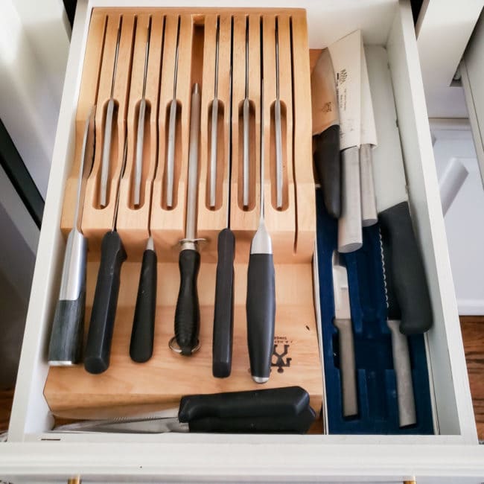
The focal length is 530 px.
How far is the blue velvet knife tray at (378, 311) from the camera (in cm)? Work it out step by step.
Edges: (319, 189), (333, 434)
Physical span parallel to the image plane ≈ 28.3 cm
Span in pixels = √((333 − 319)² + (434 − 189)²) = 245 px
Distance = focal length × physical span / span in pixels = 530 × 28.3 / 245 = 61.2 cm
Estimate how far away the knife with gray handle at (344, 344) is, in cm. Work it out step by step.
Edges: (337, 252), (351, 416)
Physical span parallel to the image plane ≈ 18.8 cm
Span in pixels = √((351 − 337)² + (416 − 252)²) = 165 px
Distance = focal length × physical span / span in pixels = 530 × 18.8 / 165 = 60.4 cm
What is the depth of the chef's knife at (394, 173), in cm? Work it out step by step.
Edges: (366, 45), (417, 333)
Physical span parallel to the image plane ≈ 34.9 cm
Span in pixels = √((417 − 366)² + (333 − 45)²) = 292 px
Distance = focal length × physical span / span in pixels = 530 × 34.9 / 292 = 63.3 cm
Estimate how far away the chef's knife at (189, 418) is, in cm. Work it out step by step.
Edges: (61, 426), (312, 426)
Physical span parallel to the image plane ≈ 24.4 cm
Span in pixels = 312 − 61 = 251 px
Distance = focal length × physical span / span in pixels = 530 × 24.4 / 251 = 51.5 cm
